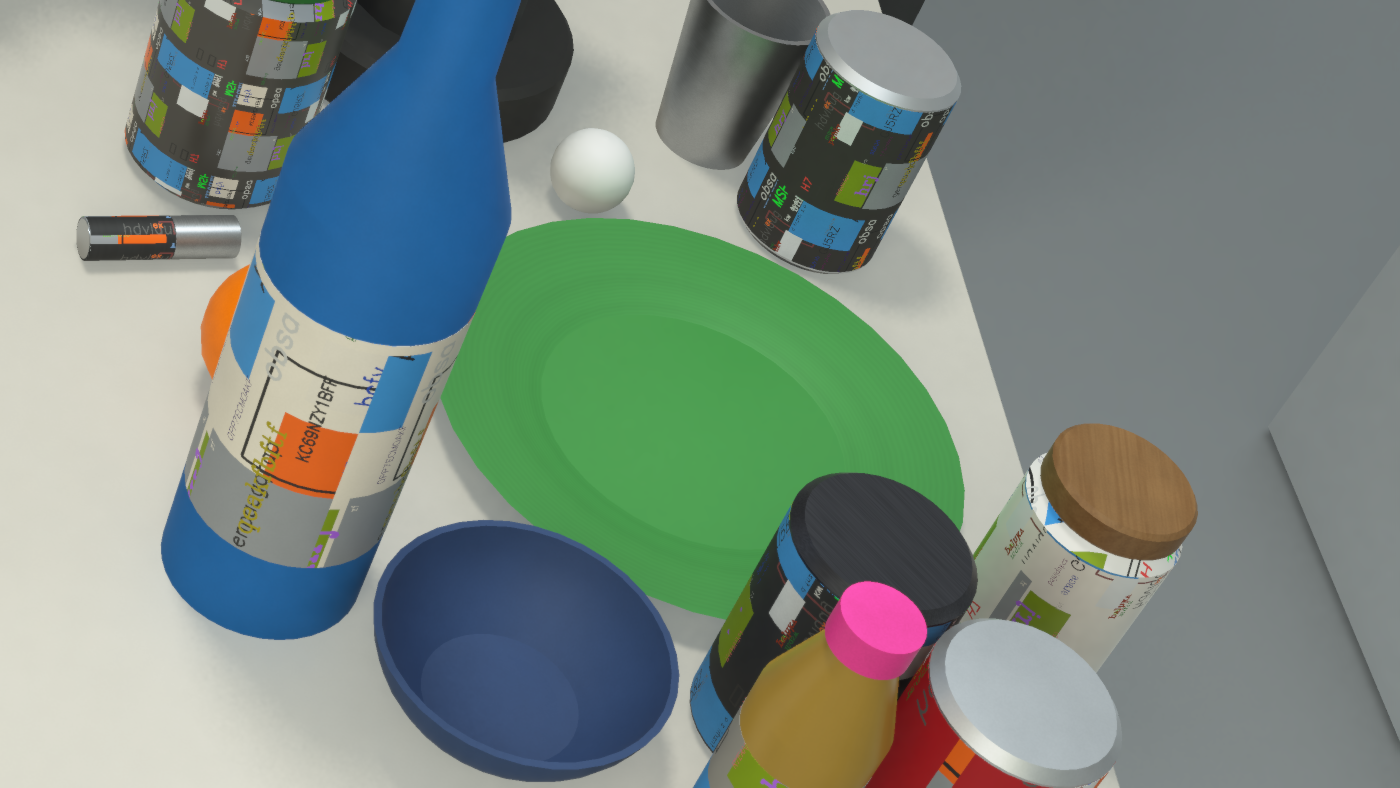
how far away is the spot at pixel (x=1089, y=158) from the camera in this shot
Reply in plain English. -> Along the camera's viewing axis, the spot at pixel (x=1089, y=158) is 121.2 inches out.
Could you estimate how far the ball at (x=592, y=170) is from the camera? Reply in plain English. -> Seen from the camera, the ball at (x=592, y=170) lies at a depth of 43.0 inches.
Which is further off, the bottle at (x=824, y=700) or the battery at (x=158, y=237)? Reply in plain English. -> Out of the bottle at (x=824, y=700) and the battery at (x=158, y=237), the one further from the camera is the battery.
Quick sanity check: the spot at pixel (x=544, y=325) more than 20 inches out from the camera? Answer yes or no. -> Yes
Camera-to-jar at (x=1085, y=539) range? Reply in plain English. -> The camera's distance to the jar at (x=1085, y=539) comes out to 36.4 inches.
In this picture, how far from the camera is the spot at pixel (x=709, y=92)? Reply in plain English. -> The estimated depth of the spot at pixel (x=709, y=92) from the camera is 45.4 inches.
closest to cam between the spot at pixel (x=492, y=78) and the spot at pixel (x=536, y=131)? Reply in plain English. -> Comparing the spot at pixel (x=492, y=78) and the spot at pixel (x=536, y=131), the smaller distance from the camera belongs to the spot at pixel (x=492, y=78).
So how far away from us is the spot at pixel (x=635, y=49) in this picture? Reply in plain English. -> In this image, the depth of the spot at pixel (x=635, y=49) is roughly 48.8 inches.
